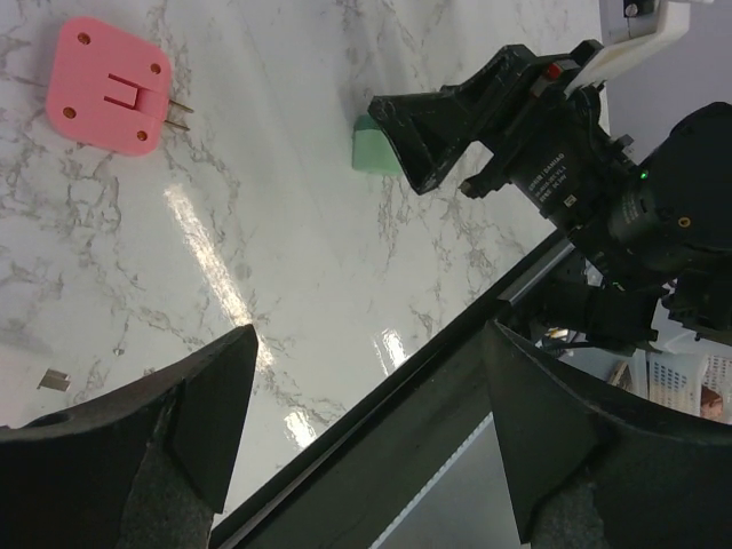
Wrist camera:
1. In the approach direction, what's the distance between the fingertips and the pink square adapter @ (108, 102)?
Moving straight along its axis, the tool tip reaches the level of the pink square adapter @ (108, 102) after 150 millimetres.
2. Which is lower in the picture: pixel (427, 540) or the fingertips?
In the picture, pixel (427, 540) appears lower than the fingertips.
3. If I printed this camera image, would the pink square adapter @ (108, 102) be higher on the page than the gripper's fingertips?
Yes.
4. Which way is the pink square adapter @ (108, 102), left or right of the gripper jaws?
Aligning the TCP with the pink square adapter @ (108, 102) requires a shift to the left.
